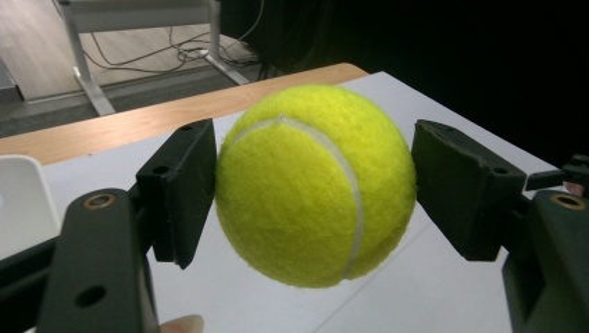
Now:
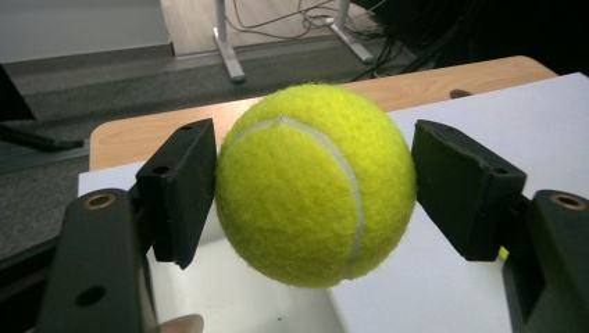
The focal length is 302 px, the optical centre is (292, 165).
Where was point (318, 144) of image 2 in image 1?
moved
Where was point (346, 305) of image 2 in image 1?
[161, 297]
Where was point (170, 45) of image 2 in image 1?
[15, 89]
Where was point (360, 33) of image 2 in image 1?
[236, 62]
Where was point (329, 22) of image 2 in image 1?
[204, 54]
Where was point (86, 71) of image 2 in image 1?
out of view
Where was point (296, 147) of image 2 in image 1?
moved
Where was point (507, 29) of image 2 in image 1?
[352, 48]
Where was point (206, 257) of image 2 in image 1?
out of view
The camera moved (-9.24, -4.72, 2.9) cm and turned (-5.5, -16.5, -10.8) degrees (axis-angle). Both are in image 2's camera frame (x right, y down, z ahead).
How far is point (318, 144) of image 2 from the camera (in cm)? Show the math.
Same point in image 1: it moved, so can't triangulate
Depth by eye ≈ 8.4 cm
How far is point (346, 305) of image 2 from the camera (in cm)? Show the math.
Same point in image 1: (161, 297)
Lens distortion: small
With the camera's turn undone = (161, 297) rotated by (5.5, 16.5, 10.8) degrees = (240, 239)
Disparity in x = 240 - 346 = -106 px
Pixels from centre = 240 - 292 = -52 px
Depth = (focal length × move right - pixels from centre × move ahead) / disparity = (302 × (-9.24) - (-52) × 2.9) / (-106) = (-2790.48 - (-150.8)) / (-106) = -2639.68 / (-106) = 24.9 cm
